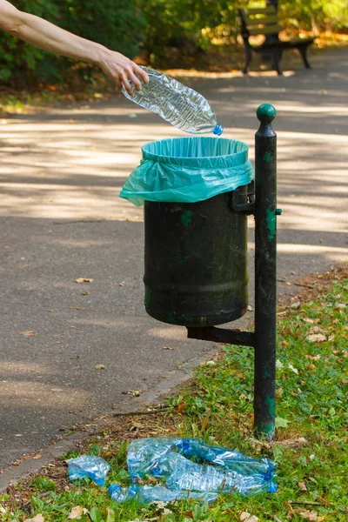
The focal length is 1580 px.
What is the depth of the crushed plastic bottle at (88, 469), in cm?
608.6
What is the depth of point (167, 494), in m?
5.805
